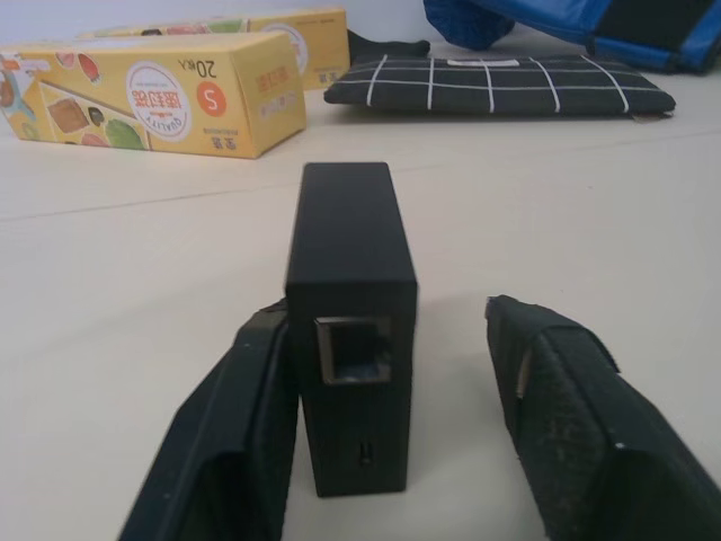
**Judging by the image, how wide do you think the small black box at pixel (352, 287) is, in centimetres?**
about 2.0cm

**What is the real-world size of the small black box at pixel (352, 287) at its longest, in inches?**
about 2.9in

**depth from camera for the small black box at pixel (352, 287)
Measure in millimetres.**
about 68mm

